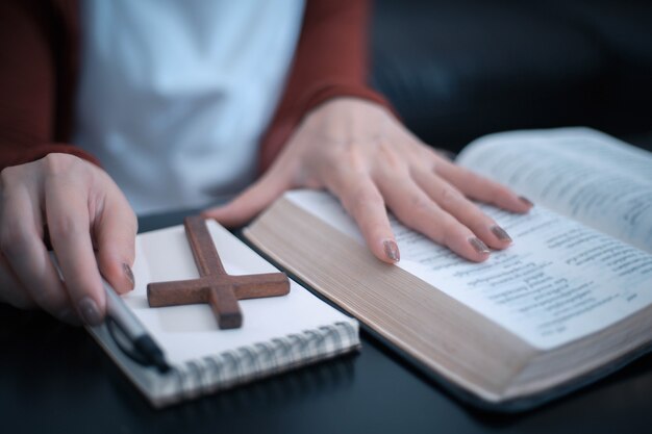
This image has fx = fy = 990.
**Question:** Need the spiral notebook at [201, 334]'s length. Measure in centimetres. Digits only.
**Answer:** 13.0

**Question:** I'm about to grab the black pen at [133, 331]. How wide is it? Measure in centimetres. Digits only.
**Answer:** 1.0

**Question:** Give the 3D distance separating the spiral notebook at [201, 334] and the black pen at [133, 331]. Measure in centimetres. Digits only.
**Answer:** 3.2

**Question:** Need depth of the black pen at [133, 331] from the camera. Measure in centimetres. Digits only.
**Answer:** 45.8

